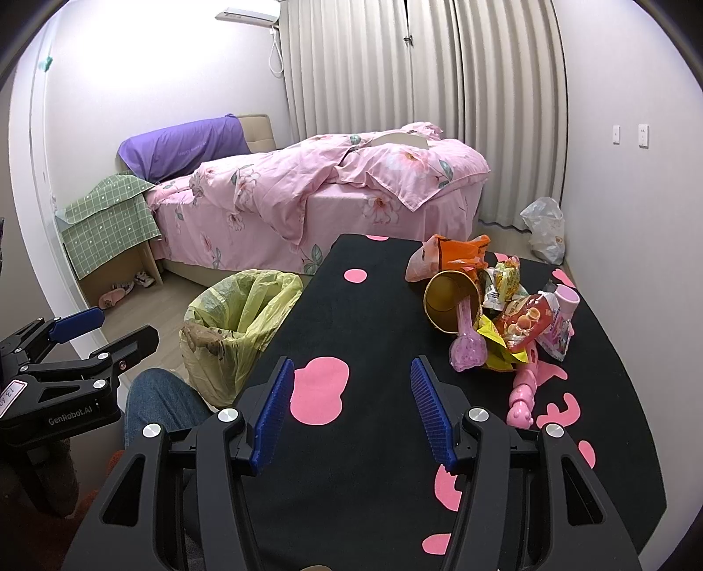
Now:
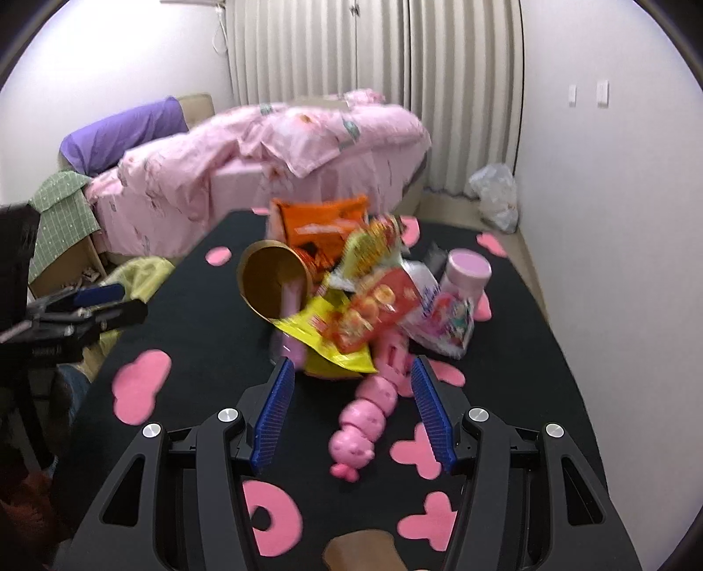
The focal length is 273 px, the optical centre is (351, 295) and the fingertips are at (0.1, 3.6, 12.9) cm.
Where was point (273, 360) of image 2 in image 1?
[455, 360]
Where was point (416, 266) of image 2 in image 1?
[548, 294]
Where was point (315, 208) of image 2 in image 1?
[464, 244]
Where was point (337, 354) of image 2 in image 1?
[509, 353]
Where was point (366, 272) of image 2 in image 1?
[510, 297]
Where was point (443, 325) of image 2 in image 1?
[557, 337]
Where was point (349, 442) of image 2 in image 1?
[524, 411]
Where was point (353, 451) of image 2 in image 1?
[526, 417]
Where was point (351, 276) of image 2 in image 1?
[503, 300]
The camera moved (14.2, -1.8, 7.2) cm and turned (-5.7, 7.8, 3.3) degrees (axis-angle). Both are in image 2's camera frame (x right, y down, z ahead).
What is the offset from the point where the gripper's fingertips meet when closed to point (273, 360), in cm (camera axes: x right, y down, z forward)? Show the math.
In image 1: (455, 360)
Lens distortion: too large to triangulate
Estimated depth ≈ 23.1 cm
Right of the camera ≈ -6.9 cm
Down from the camera ≈ 5.8 cm
From the fingertips = (right, down, depth) - fingertips = (-6.9, 5.8, 23.1) - (0.1, 3.6, 12.9) = (-7.0, 2.2, 10.2) cm
Is that point where the fingertips would close? no
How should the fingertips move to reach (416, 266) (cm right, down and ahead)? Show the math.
In image 1: (548, 294)
Lens distortion: too large to triangulate
Estimated depth ≈ 21.2 cm
Right of the camera ≈ 5.2 cm
Down from the camera ≈ -2.3 cm
From the fingertips = (right, down, depth) - fingertips = (5.2, -2.3, 21.2) - (0.1, 3.6, 12.9) = (5.1, -5.9, 8.3) cm
Is that point where the fingertips would close? no
